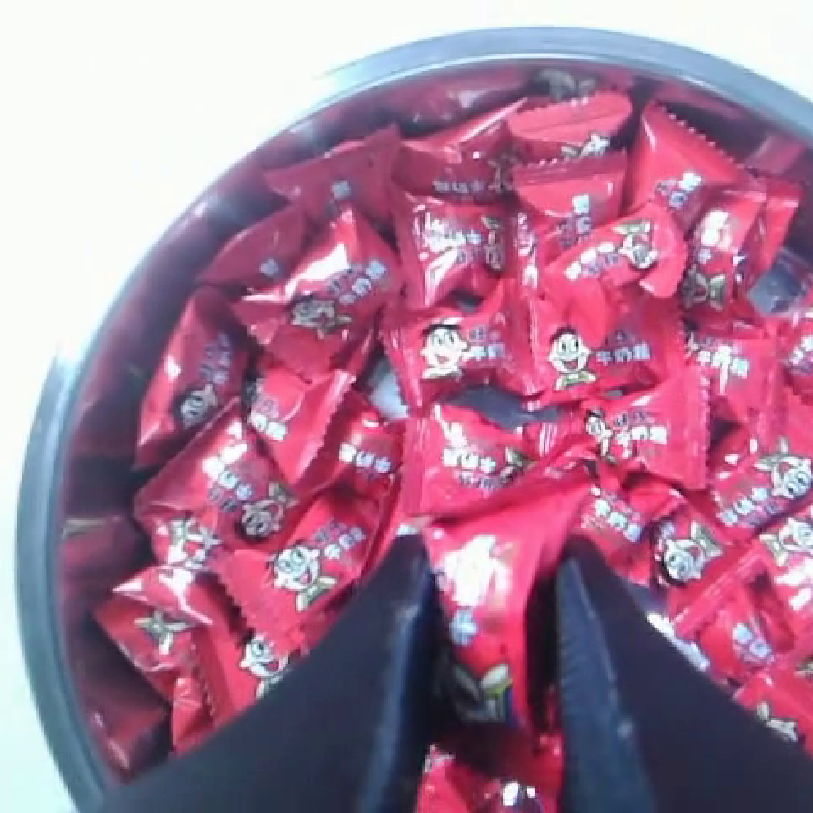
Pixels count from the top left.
[request] Planning a pinch grasp on the red candy at pixel (200, 373): how wide is it in m?
[reply] 0.018 metres
[request] please estimate depth for the red candy at pixel (200, 373)
(A) 0.116 metres
(B) 0.200 metres
[reply] (B)
[request] How long do you think the red candy at pixel (200, 373) is?
(A) 0.039 metres
(B) 0.058 metres
(C) 0.027 metres
[reply] (A)
